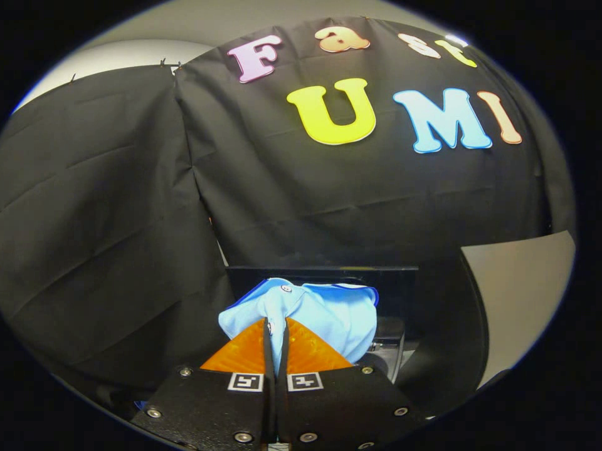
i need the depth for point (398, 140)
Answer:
Maybe 65.1 centimeters.
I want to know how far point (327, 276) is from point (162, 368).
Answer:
It's about 87.6 centimeters.
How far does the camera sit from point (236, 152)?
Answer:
Approximately 74.3 centimeters.
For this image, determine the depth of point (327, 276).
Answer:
I'd estimate 32.7 centimeters.
